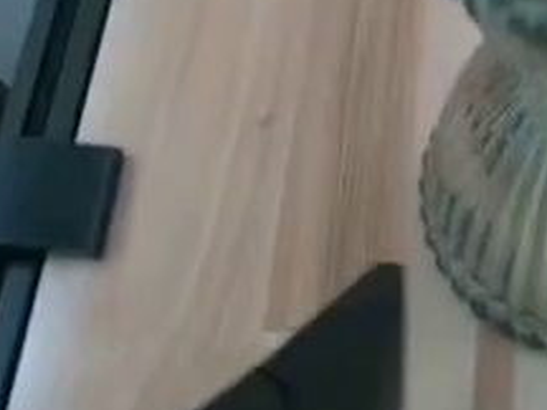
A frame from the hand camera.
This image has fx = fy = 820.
Question: What depth does the camera see the point at (49, 115) at? Use a full sentence.
Answer: Relative to the camera, the point at (49, 115) sits at a depth of 211 mm.

Question: Quick check: how far is the point at (13, 168) from the point at (545, 312)? Use a full sentence.
Answer: The point at (545, 312) lies at a distance from the point at (13, 168) of about 124 mm.

Question: is the point at (13, 168) further away than 130 mm from cam
Answer: yes

Question: the depth at the point at (211, 168)? Use a full sentence.
Answer: The point at (211, 168) sits 191 mm from the camera.

Question: What distance is the point at (545, 312) from the camera at? Use a full sentence.
Answer: The depth of the point at (545, 312) is 141 mm.

Question: Tell me the distance from the viewpoint to the point at (353, 170). Use a full sentence.
Answer: The point at (353, 170) lies at roughly 179 mm from the camera.

